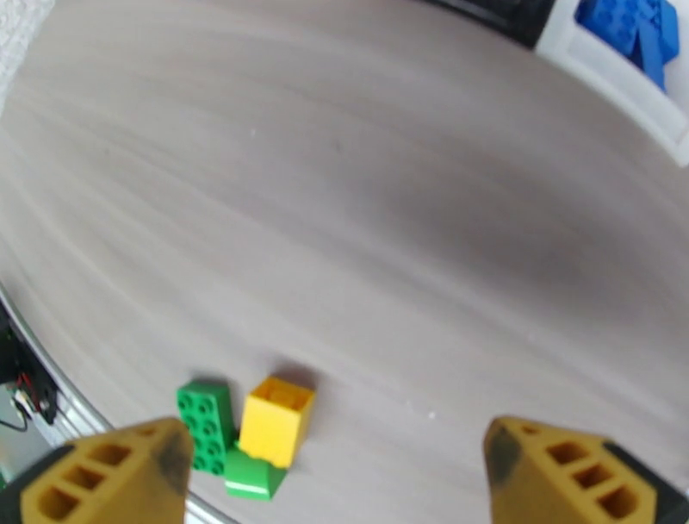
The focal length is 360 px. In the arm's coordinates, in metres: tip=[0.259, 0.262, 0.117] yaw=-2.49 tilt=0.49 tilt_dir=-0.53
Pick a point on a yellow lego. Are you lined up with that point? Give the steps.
Yellow lego: pixel (276, 417)
Where the gripper would land: (384, 349)
Offset right in the image ≈ -0.053 m
Offset up in the image ≈ -0.034 m
Image right, in the arm's axes = (cos(yaw), sin(yaw)) = (cos(-2.49), sin(-2.49)) = (-0.795, -0.606)
Image up, in the arm's axes = (-sin(yaw), cos(yaw)) = (0.606, -0.795)
Move = offset right * image right + offset up * image up = -0.053 * (-0.795, -0.606) + (-0.034) * (0.606, -0.795) = (0.022, 0.059) m
New position = tip + move = (0.259, 0.262) + (0.022, 0.059) = (0.281, 0.321) m
Length of the move = sqrt(0.022^2 + 0.059^2) = 0.063 m
Lined up (within 0.02 m)? 0.063 >= 0.02, so no
